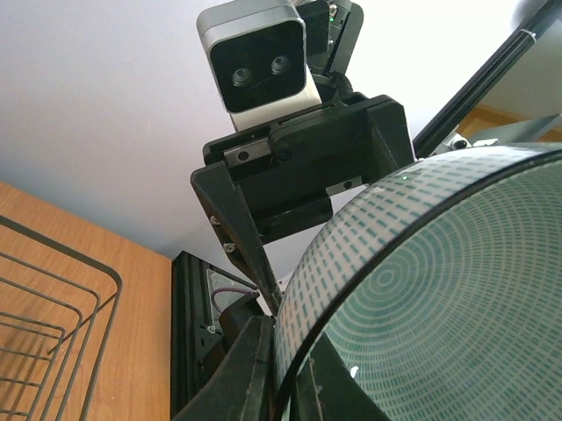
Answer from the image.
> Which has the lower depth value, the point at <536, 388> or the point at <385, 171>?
The point at <536, 388> is closer.
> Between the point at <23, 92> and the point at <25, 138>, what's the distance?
They're about 7.7 centimeters apart.
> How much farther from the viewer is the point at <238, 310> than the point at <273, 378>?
41.5 centimeters, approximately.
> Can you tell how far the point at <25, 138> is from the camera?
58.8 centimeters from the camera.
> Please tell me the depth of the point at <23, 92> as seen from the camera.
55.9 centimeters from the camera.
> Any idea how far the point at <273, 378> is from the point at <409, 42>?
Best guess: 76.2 centimeters.
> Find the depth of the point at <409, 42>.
Looks like 68.1 centimeters.
